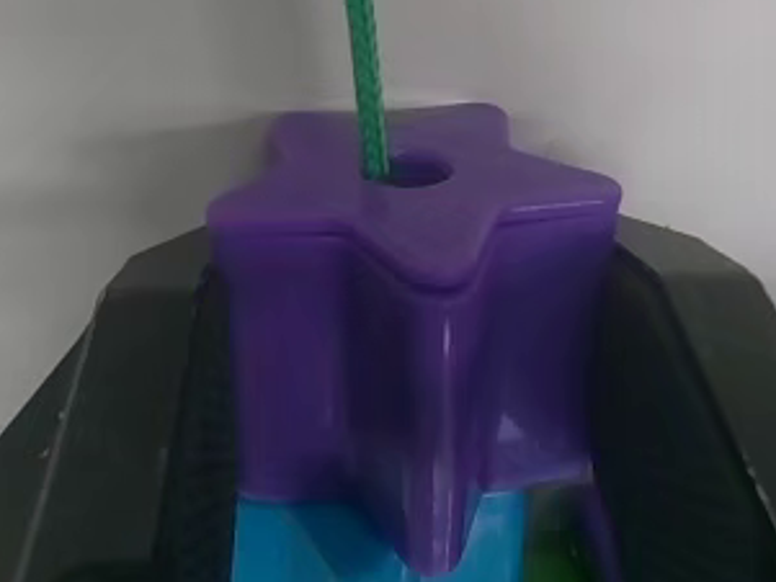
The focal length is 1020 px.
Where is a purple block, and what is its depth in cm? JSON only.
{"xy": [411, 315], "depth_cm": 7.5}
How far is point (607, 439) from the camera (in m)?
0.083
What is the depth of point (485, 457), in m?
0.087
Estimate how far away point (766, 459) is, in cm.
6.2
